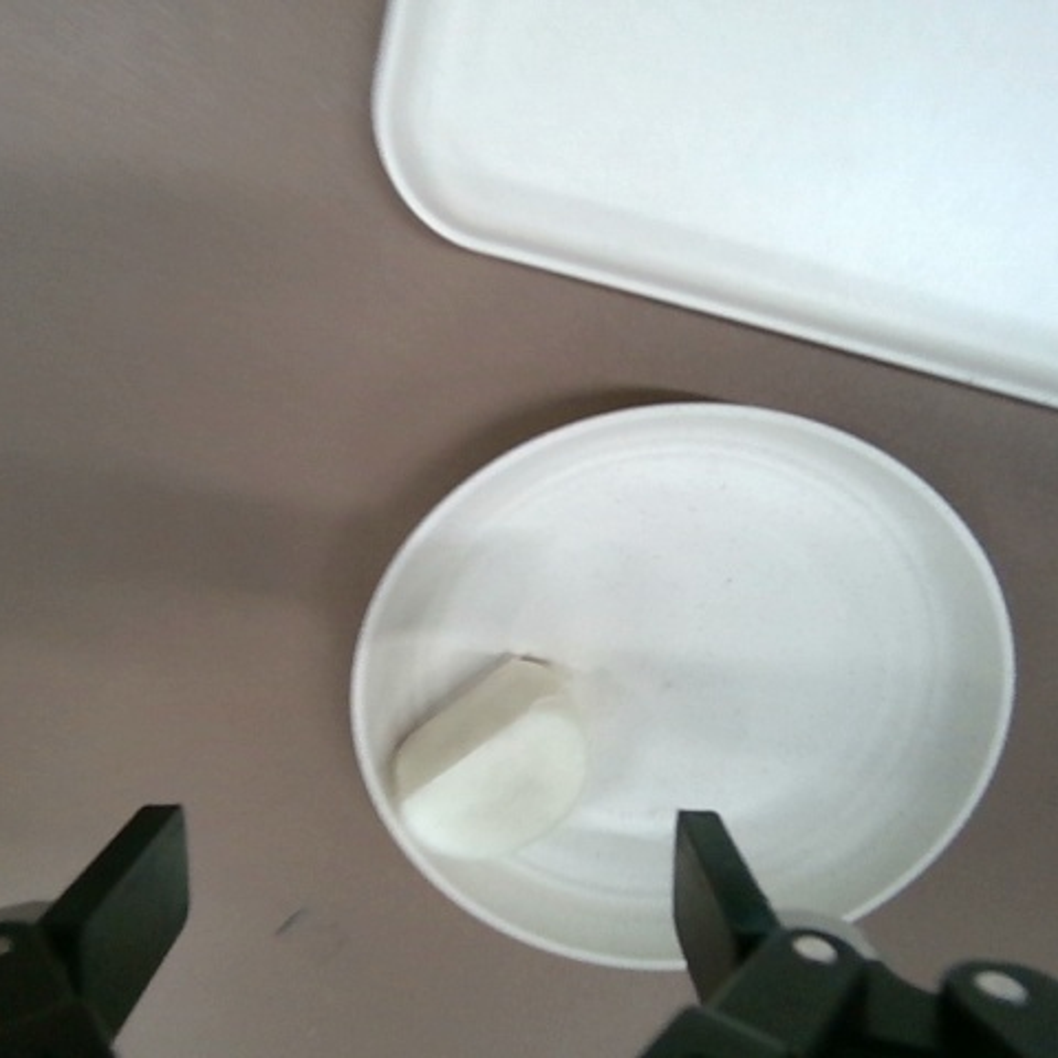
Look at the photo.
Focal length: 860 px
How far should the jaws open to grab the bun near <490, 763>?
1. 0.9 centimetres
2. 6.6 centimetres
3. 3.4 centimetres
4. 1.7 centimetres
2.
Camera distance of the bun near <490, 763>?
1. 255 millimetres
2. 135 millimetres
1.
